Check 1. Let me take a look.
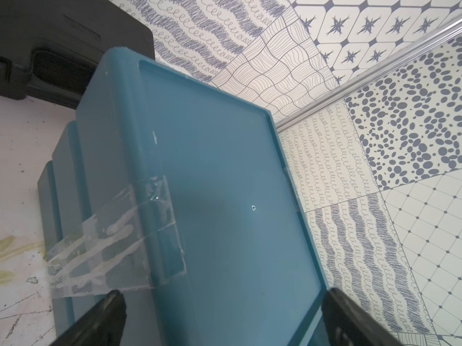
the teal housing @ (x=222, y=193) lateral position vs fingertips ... Left by 0.2 cm
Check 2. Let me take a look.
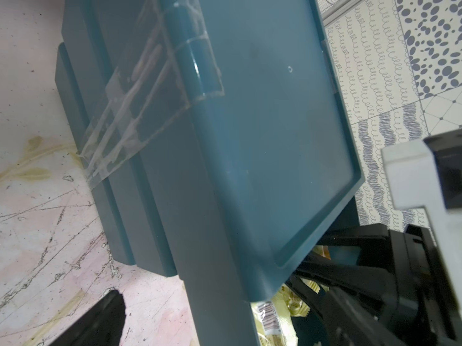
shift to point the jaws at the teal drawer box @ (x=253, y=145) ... Right by 1.4 cm, then up by 5.6 cm
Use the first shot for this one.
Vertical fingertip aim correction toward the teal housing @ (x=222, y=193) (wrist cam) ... Up
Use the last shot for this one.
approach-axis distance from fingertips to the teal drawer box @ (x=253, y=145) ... 3.9 cm
